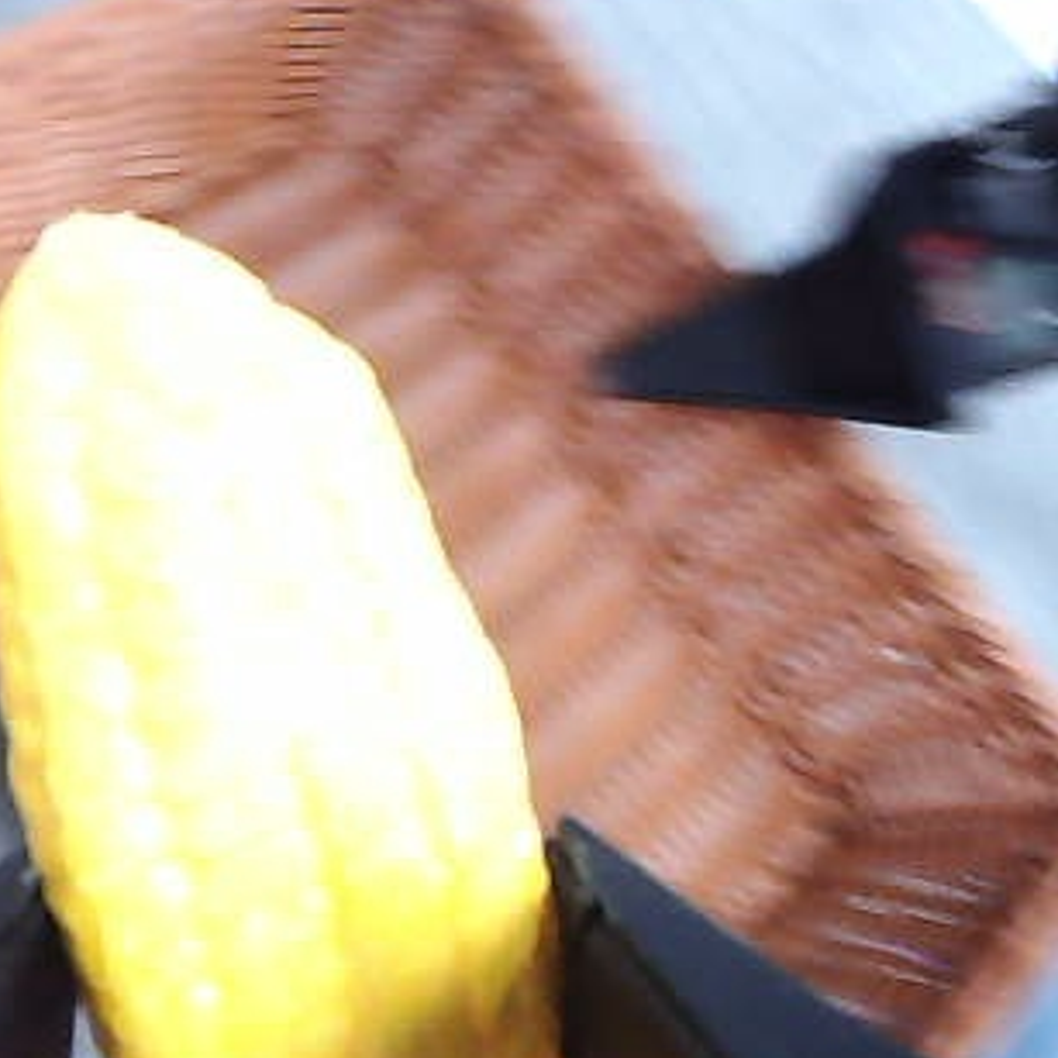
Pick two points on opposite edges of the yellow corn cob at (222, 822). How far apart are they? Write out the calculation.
Physical span ≈ 4.1 cm
Edge pixels: (35, 858), (523, 765)
Span in pixels = sqrt((523 - 35)^2 + (858 - 765)^2) = 497 px
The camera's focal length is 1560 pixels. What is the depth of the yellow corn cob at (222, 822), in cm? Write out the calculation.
Distance = focal length * physical span / span in pixels = 1560 * 4.1 / 497 = 12.9 cm
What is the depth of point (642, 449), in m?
0.481
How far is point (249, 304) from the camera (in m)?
0.133
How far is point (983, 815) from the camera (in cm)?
44.5
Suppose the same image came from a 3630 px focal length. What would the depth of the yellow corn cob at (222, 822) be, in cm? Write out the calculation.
Distance = focal length * physical span / span in pixels = 3630 * 4.1 / 497 = 29.9 cm
